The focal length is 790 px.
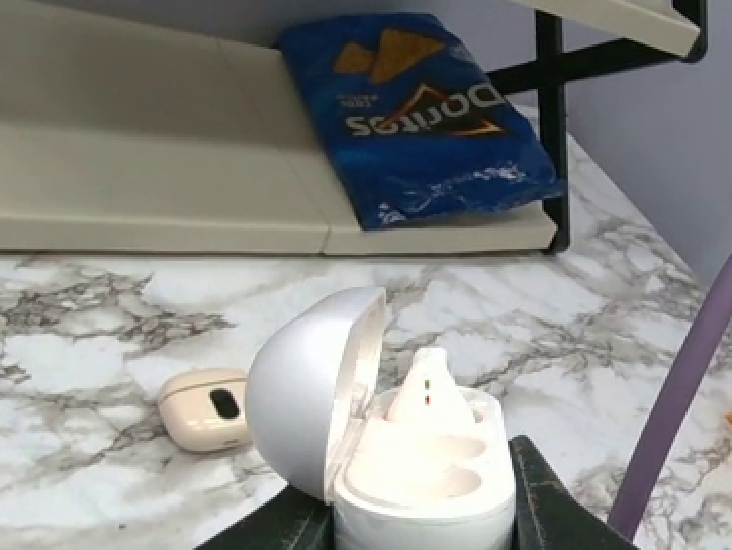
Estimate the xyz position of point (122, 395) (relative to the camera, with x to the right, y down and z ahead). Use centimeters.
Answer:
(-12.6, 6.3, 42.7)

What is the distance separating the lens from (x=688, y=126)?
0.892 meters

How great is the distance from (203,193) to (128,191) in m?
0.049

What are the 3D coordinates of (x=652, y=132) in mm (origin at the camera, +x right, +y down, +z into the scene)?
(342, -171, 931)

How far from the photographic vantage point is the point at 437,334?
570 millimetres

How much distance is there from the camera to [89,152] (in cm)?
52.5

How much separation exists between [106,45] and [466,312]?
1.087ft

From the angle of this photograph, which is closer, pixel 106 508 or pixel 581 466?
pixel 106 508

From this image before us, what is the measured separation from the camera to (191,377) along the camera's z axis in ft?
1.387

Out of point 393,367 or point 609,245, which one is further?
point 609,245

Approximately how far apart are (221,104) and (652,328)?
0.418 m

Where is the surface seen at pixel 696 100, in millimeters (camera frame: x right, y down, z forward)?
(376, -200, 882)

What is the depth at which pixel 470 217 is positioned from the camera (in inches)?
25.51

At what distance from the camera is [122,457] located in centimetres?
39.8

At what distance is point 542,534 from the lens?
0.091 m

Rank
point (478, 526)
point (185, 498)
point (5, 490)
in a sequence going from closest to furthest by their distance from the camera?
1. point (478, 526)
2. point (5, 490)
3. point (185, 498)

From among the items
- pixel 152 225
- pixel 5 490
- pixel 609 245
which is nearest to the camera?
pixel 5 490

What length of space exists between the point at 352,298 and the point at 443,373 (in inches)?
0.88

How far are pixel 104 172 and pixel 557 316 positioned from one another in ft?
1.185

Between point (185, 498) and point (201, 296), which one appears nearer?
point (185, 498)

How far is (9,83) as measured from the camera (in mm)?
545

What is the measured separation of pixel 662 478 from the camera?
0.549 metres

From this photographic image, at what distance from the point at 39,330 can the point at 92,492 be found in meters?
0.103
